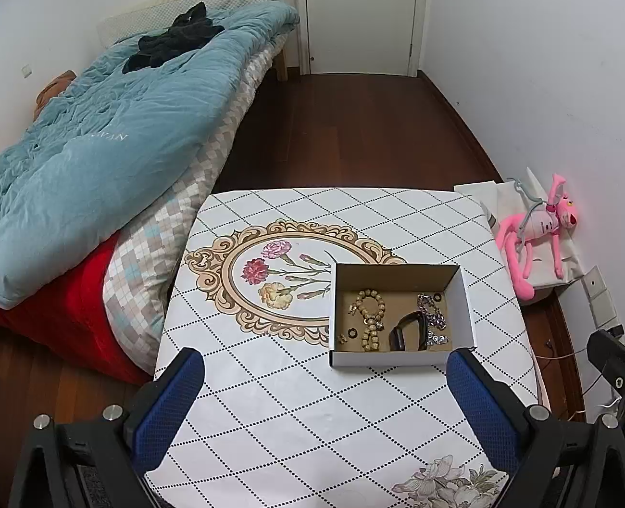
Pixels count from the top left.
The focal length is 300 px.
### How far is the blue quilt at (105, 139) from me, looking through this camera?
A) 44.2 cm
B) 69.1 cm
A) 44.2 cm

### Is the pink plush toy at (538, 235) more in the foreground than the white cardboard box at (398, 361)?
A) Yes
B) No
B) No

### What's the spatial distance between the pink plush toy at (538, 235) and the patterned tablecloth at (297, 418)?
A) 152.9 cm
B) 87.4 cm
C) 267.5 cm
B) 87.4 cm

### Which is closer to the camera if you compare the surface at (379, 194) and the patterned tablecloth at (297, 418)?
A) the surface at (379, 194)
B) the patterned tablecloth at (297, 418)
B) the patterned tablecloth at (297, 418)

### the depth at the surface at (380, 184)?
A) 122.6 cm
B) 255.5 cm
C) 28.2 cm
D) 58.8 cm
A) 122.6 cm

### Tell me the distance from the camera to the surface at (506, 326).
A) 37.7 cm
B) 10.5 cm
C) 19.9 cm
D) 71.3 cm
A) 37.7 cm

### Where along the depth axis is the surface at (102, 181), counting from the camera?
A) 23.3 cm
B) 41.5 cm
B) 41.5 cm

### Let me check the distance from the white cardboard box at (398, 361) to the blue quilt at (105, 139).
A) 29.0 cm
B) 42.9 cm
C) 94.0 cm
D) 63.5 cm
D) 63.5 cm

